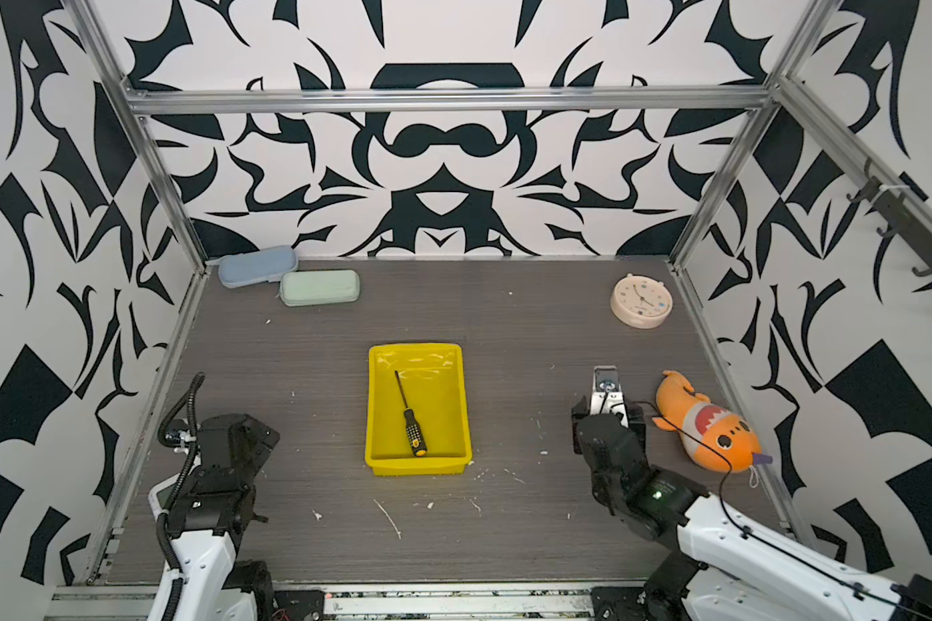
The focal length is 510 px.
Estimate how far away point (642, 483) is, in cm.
63.9
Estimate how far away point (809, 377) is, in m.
0.87
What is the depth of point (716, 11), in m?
0.85
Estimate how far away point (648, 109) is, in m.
0.99
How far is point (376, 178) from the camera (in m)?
1.12
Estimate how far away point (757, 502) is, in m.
0.87
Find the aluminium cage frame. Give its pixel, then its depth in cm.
(762, 98), 94.4 cm
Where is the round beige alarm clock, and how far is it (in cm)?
(638, 301), 112.4 cm
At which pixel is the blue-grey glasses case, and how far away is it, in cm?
(235, 270), 118.3 cm
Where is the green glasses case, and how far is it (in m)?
(329, 286), 1.145 m
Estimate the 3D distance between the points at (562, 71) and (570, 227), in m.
0.39
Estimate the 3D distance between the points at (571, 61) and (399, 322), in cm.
61.0
